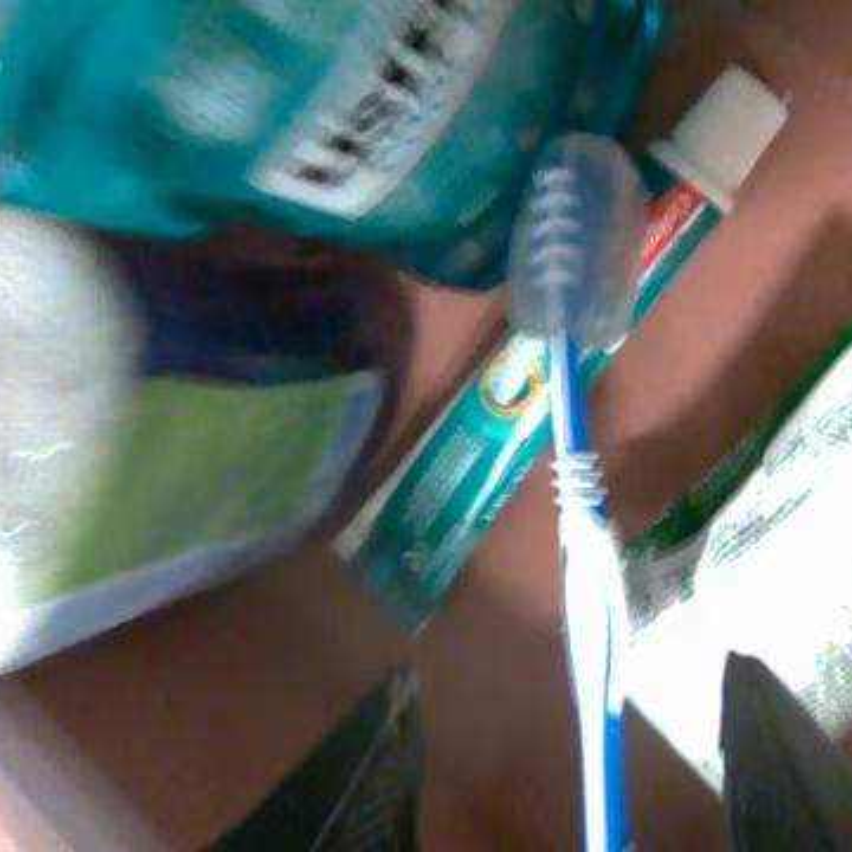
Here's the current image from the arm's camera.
If you subtract the horizontal image position of the teal Listerine bottle at (341,121) from that of the blue toothbrush at (583,209), measured from the left edge, is the result positive?
Answer: Yes.
In a mirrored copy of this image, which would be further right, the blue toothbrush at (583,209) or the teal Listerine bottle at (341,121)?
Answer: The teal Listerine bottle.
Which of the teal Listerine bottle at (341,121) or the blue toothbrush at (583,209) would a ball rolled straight from the camera at constant speed hit first, if aimed at each in turn?
Answer: The teal Listerine bottle.
